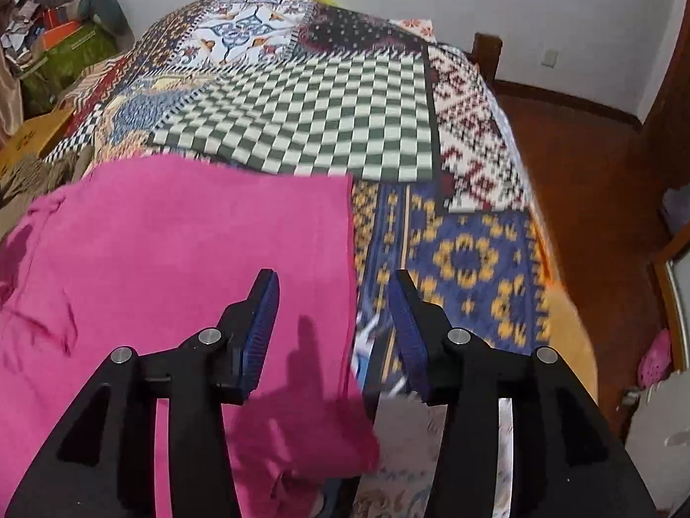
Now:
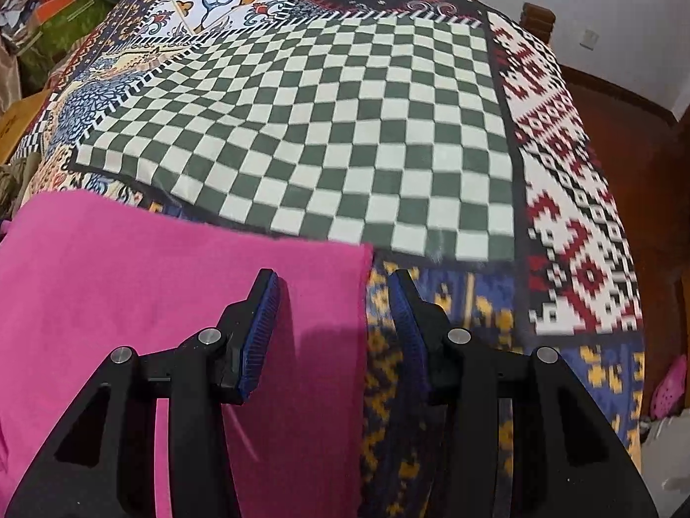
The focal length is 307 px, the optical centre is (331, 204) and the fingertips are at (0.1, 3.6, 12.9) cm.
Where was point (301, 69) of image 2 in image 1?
[304, 91]
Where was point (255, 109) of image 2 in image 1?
[276, 114]
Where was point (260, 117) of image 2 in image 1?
[280, 119]
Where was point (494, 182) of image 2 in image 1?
[421, 143]
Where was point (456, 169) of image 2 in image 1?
[397, 138]
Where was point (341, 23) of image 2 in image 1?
[328, 61]
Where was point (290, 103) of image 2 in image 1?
[299, 111]
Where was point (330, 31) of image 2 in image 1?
[321, 66]
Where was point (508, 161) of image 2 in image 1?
[429, 133]
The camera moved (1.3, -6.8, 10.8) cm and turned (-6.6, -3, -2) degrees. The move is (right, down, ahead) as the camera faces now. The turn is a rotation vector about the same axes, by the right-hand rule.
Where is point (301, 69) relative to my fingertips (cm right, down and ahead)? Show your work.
Same point in image 1: (304, 91)
Lens distortion: small
Corrected for the turn = (304, 91) rotated by (6.6, 3, 2) degrees = (324, 49)
Shift in x = 324 - 301 = 23 px
Pixels from centre = 324 - 331 = -7 px
Depth = (focal length × move right - pixels from centre × move ahead) / shift = (307 × 1.3 - (-7) × 10.8) / 23 = (399.1 - (-75.6)) / 23 = 474.7 / 23 = 20.6 cm
Right of the camera ≈ -2.2 cm
Down from the camera ≈ -9.8 cm
Offset = (right, down, depth) - fingertips = (-2.2, -9.8, 20.6) - (0.1, 3.6, 12.9) = (-2.3, -13.4, 7.7) cm
If I closed now, would that point be between the fingertips? no
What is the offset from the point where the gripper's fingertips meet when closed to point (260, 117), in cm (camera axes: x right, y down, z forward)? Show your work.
Same point in image 1: (280, 119)
Lens distortion: small
Corrected for the turn = (280, 119) rotated by (6.6, 3, 2) degrees = (298, 79)
Shift in x = 298 - 260 = 38 px
Pixels from centre = 298 - 331 = -33 px
Depth = (focal length × move right - pixels from centre × move ahead) / shift = (307 × 1.3 - (-33) × 10.8) / 38 = (399.1 - (-356.4)) / 38 = 755.5 / 38 = 19.9 cm
Right of the camera ≈ -4.8 cm
Down from the camera ≈ -5.9 cm
Offset = (right, down, depth) - fingertips = (-4.8, -5.9, 19.9) - (0.1, 3.6, 12.9) = (-4.9, -9.5, 7.0) cm
If I closed now, would that point be between the fingertips? no
